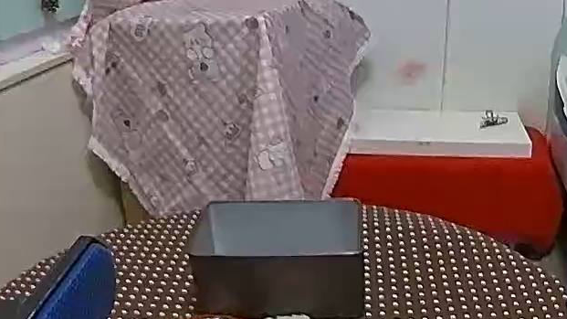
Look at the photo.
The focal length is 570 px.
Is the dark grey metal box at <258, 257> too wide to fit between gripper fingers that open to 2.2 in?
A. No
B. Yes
B. Yes
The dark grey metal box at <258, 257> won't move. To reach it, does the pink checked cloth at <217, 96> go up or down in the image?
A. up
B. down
B. down
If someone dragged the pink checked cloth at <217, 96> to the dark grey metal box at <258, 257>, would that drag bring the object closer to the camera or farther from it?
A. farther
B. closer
B. closer
